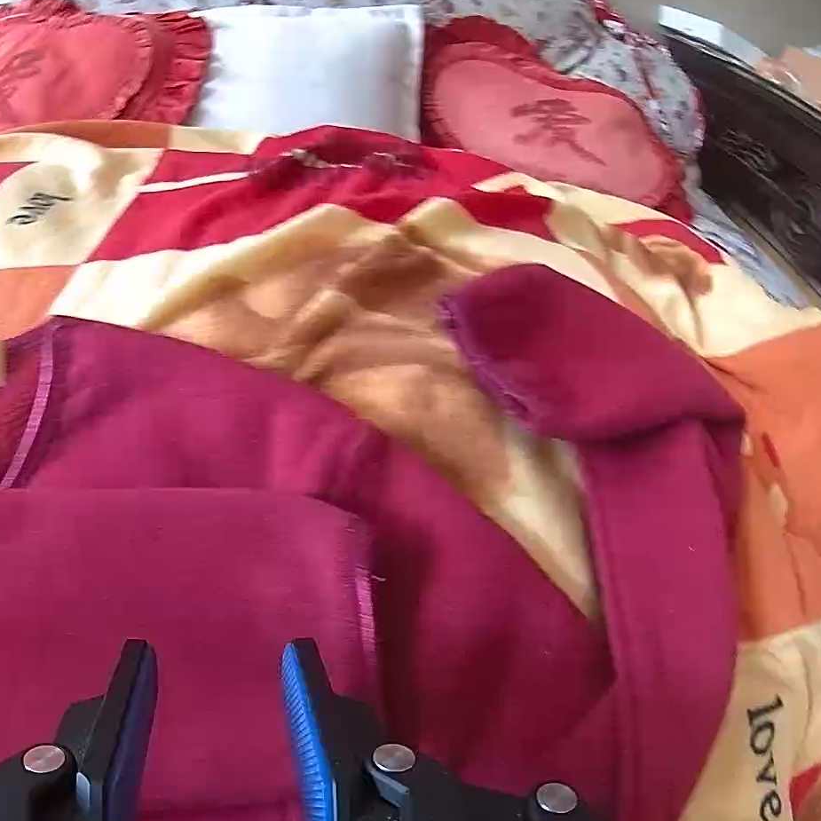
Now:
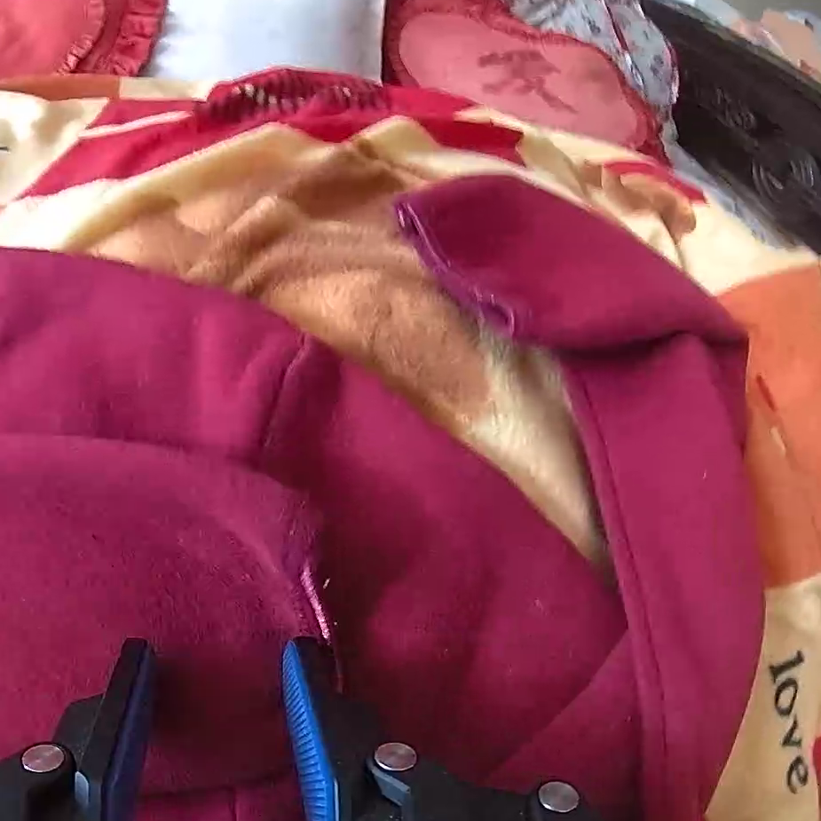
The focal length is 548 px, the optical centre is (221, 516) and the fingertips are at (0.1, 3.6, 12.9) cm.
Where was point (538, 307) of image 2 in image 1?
[557, 402]
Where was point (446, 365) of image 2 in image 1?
[477, 450]
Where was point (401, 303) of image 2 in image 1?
[442, 395]
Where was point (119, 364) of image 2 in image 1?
[200, 440]
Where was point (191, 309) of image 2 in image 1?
[263, 396]
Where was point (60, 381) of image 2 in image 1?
[147, 452]
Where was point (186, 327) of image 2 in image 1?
[260, 411]
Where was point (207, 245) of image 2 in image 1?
[275, 334]
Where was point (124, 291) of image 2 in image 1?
[204, 373]
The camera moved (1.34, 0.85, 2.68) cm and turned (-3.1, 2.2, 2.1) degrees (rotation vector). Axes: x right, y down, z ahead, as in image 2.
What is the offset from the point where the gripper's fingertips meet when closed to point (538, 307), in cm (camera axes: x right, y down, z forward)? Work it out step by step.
In image 1: (557, 402)
Lens distortion: too large to triangulate
Estimated depth ~ 12.9 cm
Right of the camera ~ 9.0 cm
Down from the camera ~ -6.0 cm
Offset = (right, down, depth) - fingertips = (9.0, -6.0, 12.9) - (0.1, 3.6, 12.9) = (8.9, -9.6, 0.0) cm
Would closing now pinch that exact spot? no
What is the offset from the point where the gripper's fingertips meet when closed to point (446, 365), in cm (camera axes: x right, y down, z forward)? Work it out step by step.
In image 1: (477, 450)
Lens distortion: too large to triangulate
Estimated depth ~ 13.6 cm
Right of the camera ~ 6.1 cm
Down from the camera ~ -4.1 cm
Offset = (right, down, depth) - fingertips = (6.1, -4.1, 13.6) - (0.1, 3.6, 12.9) = (6.0, -7.7, 0.7) cm
Would closing now pinch that exact spot? no
